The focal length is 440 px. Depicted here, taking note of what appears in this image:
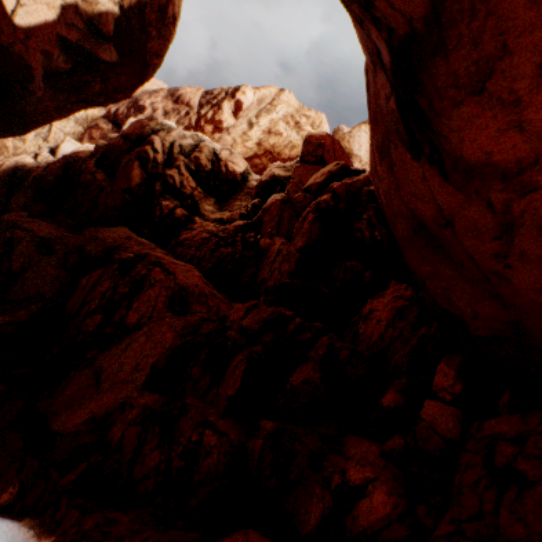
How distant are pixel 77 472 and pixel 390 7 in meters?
15.4

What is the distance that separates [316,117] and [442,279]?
35.4 meters

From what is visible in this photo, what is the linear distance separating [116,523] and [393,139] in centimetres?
1143

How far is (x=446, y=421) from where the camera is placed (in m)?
11.5

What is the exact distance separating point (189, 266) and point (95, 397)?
25.5 feet

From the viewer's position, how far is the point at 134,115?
1616 inches

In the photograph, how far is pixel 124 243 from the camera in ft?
92.0

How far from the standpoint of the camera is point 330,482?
11781 mm

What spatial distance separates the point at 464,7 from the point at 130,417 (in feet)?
50.1

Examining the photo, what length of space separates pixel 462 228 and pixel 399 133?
2349 mm

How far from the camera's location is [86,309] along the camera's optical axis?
22.1 m

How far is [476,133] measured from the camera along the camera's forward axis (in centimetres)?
631

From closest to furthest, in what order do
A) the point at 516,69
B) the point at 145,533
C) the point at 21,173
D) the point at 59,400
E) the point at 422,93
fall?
1. the point at 516,69
2. the point at 422,93
3. the point at 145,533
4. the point at 59,400
5. the point at 21,173

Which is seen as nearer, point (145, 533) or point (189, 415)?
point (145, 533)

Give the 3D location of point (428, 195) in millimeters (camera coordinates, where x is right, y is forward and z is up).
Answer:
(3364, 9142, 1647)

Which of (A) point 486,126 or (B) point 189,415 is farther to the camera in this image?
(B) point 189,415

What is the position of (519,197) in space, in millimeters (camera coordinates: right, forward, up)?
(3976, 6782, 1188)

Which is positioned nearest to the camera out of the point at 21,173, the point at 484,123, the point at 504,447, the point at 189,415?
the point at 484,123

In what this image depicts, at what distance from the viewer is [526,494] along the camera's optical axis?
23.6 ft

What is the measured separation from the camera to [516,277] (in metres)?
8.03

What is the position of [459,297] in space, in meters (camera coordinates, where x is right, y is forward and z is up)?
(4.51, 10.34, -0.58)

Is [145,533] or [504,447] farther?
[145,533]

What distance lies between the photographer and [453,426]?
11.3m
